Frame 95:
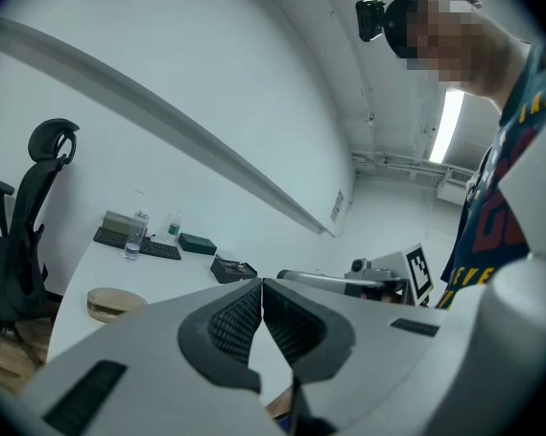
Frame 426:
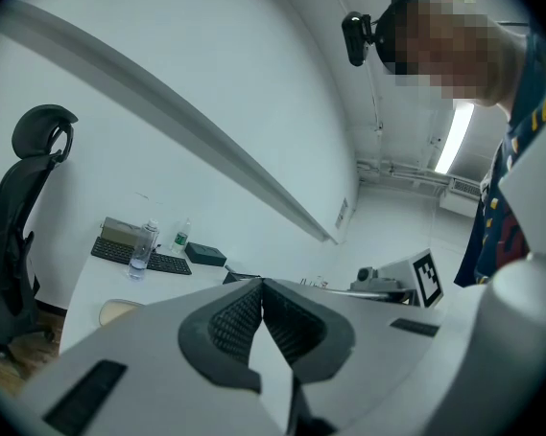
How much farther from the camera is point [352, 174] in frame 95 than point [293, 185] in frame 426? 1.7 m
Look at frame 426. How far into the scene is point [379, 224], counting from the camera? Approximately 2.7 m
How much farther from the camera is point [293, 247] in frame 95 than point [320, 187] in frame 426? 0.4 m
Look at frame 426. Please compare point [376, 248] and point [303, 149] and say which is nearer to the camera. Point [303, 149]
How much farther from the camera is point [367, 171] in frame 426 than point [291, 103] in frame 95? 1.6 m
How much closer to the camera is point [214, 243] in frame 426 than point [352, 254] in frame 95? 1.8 m
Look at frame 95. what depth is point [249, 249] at Approximately 1.4 m
